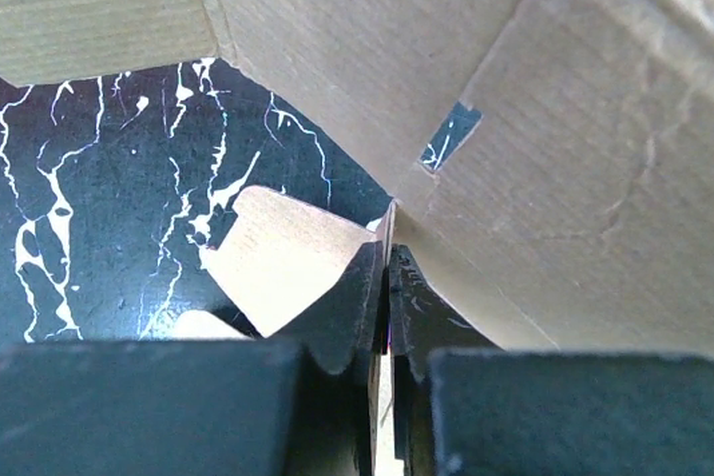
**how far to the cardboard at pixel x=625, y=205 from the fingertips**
I estimate 8.2 cm.

